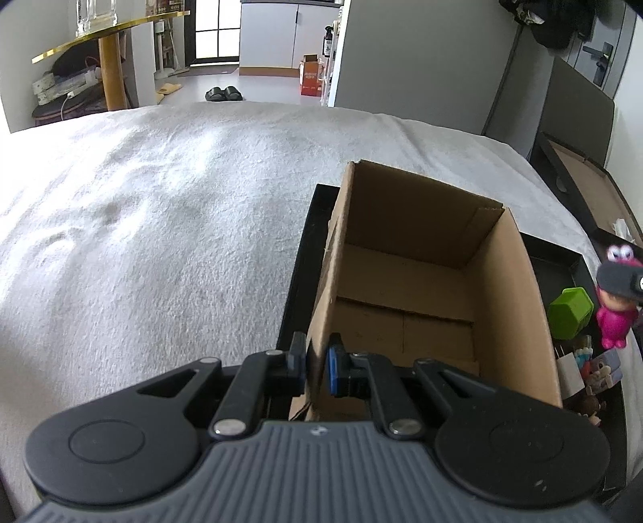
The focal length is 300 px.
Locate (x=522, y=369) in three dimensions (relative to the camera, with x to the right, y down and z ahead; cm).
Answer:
(13.6, 6.8, 15.6)

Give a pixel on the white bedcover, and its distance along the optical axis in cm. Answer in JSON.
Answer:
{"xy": [161, 250], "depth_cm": 27.4}

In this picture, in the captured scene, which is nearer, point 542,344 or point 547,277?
point 542,344

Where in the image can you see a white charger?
(568, 372)

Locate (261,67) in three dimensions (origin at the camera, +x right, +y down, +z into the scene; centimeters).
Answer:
(-48.8, -174.6, 216.8)

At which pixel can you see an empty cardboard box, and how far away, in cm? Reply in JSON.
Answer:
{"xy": [406, 305], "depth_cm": 23.6}

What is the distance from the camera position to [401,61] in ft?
3.911

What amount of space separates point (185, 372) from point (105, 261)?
0.834ft

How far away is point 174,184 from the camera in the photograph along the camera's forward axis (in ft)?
1.177

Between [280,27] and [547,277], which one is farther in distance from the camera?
[280,27]

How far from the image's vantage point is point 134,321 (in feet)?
0.716

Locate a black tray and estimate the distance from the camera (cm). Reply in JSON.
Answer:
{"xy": [562, 262], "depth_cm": 32.7}

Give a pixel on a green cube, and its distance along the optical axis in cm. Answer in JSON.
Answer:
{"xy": [571, 311], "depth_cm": 23.1}

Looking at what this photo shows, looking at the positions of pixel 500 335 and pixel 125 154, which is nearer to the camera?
pixel 500 335

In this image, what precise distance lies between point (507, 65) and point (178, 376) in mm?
1869

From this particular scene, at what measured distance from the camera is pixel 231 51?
238.1 centimetres

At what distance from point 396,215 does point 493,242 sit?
0.089 metres

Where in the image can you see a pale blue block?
(609, 361)

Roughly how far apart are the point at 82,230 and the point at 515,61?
1.874m

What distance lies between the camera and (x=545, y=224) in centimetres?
40.6

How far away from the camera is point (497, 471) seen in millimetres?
40

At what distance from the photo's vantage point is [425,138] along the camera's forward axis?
546 millimetres

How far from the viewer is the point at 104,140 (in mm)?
448
